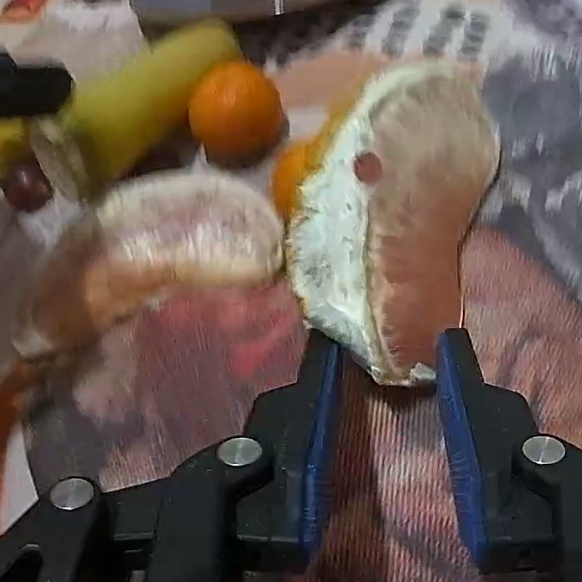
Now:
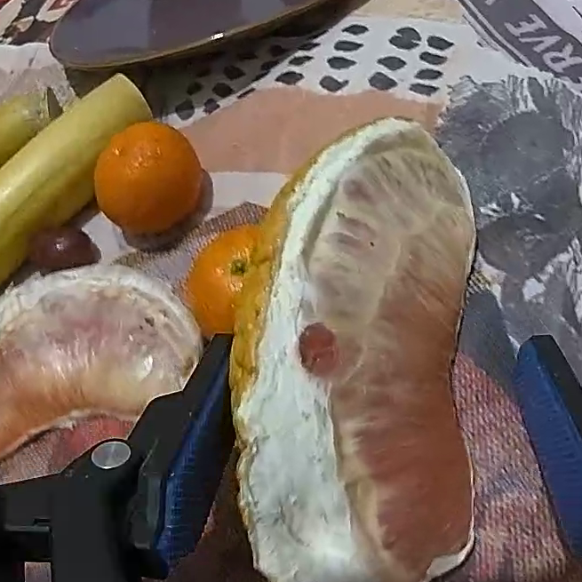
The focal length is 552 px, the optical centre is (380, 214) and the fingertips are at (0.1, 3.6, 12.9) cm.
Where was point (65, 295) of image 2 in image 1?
[164, 194]
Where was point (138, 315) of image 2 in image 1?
[231, 211]
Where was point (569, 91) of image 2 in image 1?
out of view
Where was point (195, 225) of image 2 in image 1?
[273, 153]
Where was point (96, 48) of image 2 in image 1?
[173, 9]
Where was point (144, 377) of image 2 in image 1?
[233, 259]
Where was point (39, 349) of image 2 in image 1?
[136, 238]
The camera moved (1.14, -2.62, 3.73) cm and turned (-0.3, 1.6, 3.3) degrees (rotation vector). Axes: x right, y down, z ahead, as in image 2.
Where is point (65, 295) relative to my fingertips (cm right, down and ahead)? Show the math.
In image 1: (164, 194)
Lens distortion: too large to triangulate
Depth by eye ≈ 13.7 cm
Right of the camera ≈ -9.0 cm
Down from the camera ≈ 2.3 cm
Offset = (right, down, depth) - fingertips = (-9.0, 2.3, 13.7) - (0.1, 3.6, 12.9) = (-9.1, -1.3, 0.8) cm
If I closed now, would that point be between the fingertips? no
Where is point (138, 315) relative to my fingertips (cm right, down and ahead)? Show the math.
In image 1: (231, 211)
Lens distortion: too large to triangulate
Depth by eye ≈ 13.4 cm
Right of the camera ≈ -6.4 cm
Down from the camera ≈ 2.7 cm
Offset = (right, down, depth) - fingertips = (-6.4, 2.7, 13.4) - (0.1, 3.6, 12.9) = (-6.5, -0.9, 0.5) cm
If I closed now, would that point be between the fingertips? no
